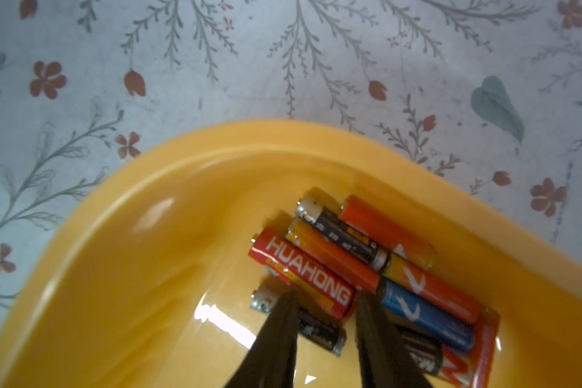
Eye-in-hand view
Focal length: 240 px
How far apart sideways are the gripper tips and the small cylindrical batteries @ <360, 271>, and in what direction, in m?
right by 0.013 m
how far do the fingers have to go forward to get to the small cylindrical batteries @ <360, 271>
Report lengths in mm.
8 mm
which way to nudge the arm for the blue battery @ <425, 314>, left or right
right
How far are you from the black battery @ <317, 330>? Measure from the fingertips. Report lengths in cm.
1.1 cm
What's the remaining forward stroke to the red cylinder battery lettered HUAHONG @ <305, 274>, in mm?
6 mm
